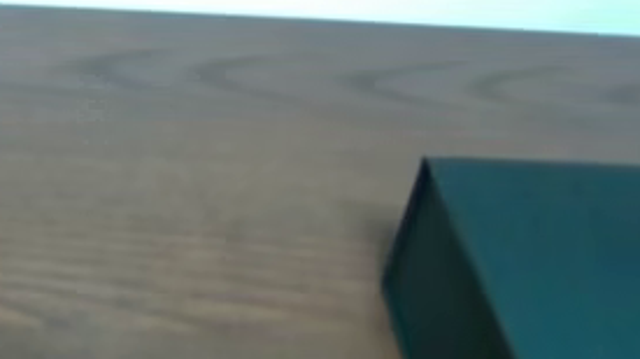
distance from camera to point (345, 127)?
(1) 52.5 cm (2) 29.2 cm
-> 1
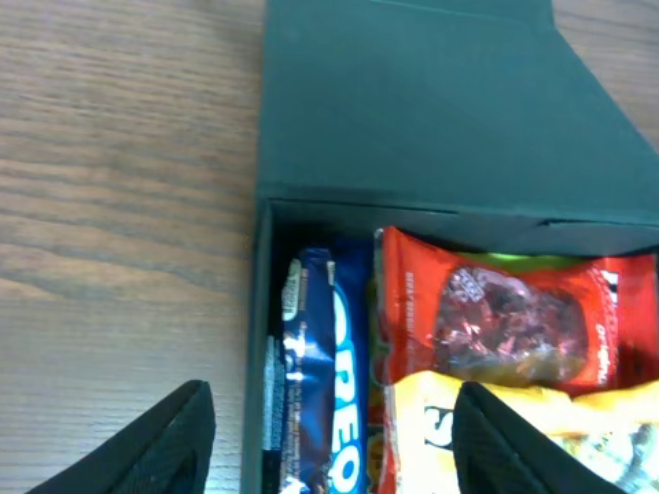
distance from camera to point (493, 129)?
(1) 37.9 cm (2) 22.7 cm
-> 2
